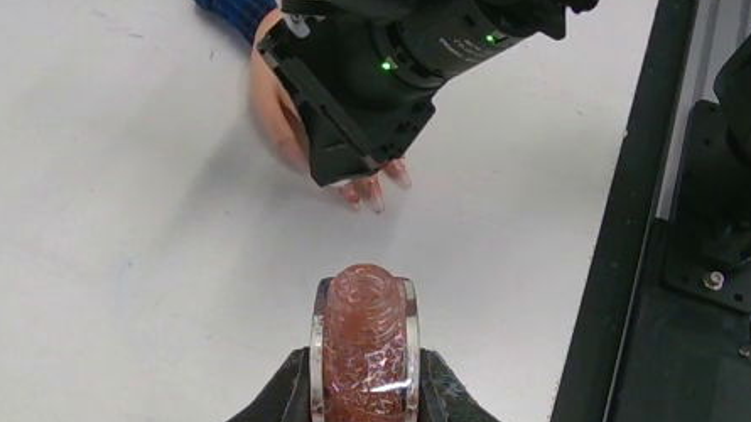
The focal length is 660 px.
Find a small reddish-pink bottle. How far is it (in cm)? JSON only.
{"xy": [365, 363], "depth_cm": 12.4}
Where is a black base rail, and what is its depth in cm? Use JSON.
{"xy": [692, 313], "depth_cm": 46.4}
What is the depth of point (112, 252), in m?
0.455
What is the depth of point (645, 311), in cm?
46.2
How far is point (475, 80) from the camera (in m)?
0.563
